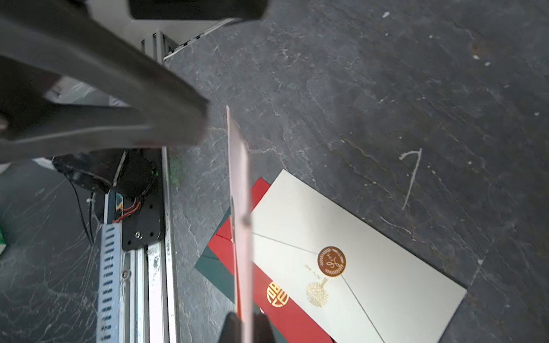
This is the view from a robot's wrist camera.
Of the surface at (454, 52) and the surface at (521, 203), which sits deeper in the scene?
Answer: the surface at (454, 52)
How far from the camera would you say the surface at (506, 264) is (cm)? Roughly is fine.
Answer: 29 cm
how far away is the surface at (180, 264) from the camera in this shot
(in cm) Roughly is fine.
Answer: 39 cm
